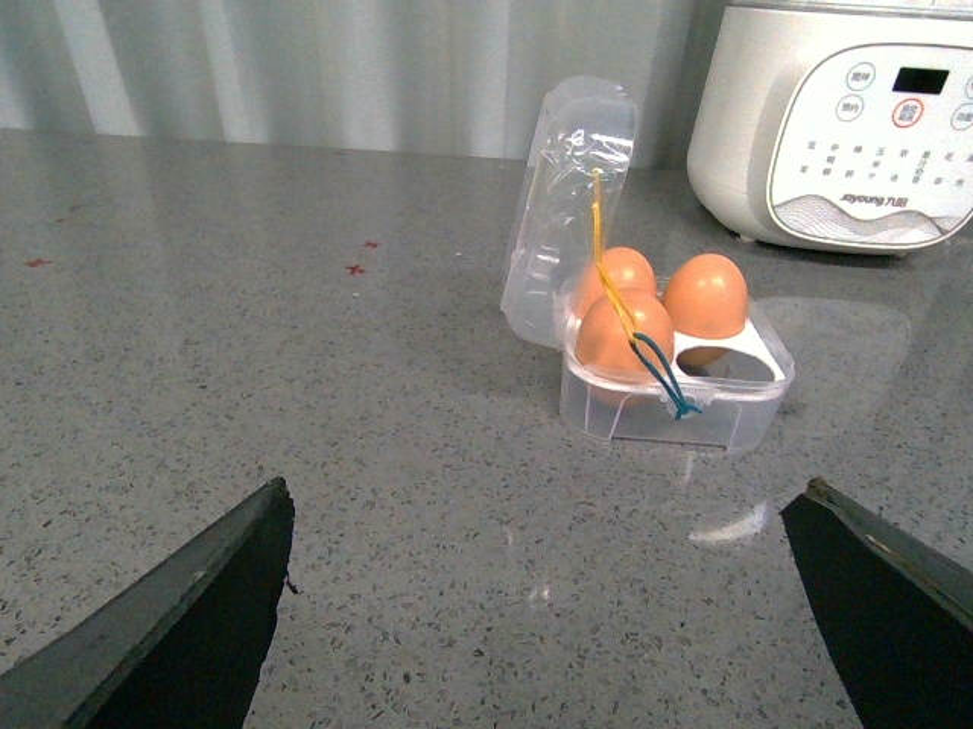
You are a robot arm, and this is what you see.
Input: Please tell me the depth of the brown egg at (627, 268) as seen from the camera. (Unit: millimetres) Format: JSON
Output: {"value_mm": 291}
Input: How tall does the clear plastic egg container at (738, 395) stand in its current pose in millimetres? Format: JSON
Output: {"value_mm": 36}
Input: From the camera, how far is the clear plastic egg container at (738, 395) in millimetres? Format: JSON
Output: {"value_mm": 250}
